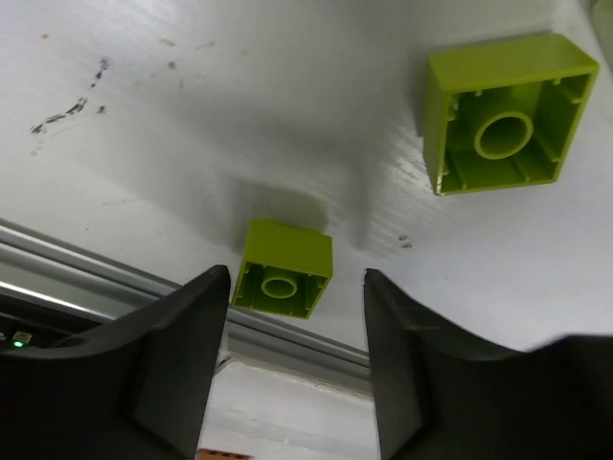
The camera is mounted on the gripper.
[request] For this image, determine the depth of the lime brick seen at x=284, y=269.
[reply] 13.8 cm.
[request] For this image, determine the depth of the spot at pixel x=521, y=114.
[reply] 8.8 cm.
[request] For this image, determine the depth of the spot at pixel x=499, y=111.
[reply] 8.8 cm.
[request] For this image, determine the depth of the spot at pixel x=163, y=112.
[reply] 11.2 cm.
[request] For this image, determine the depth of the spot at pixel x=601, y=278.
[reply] 16.6 cm.
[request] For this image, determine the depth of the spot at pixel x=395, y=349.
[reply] 8.8 cm.
